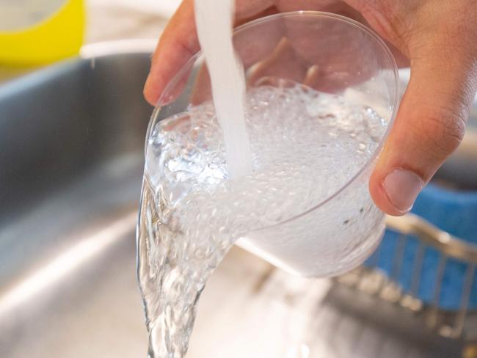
range the clear drinking glass at pixel (x=319, y=70) to the spot at pixel (x=331, y=115): 1.9 cm
Euclidean the spot at pixel (x=168, y=207)–the spot at pixel (x=453, y=6): 10.6 cm
camera-to-clear drinking glass distance: 32.9 cm
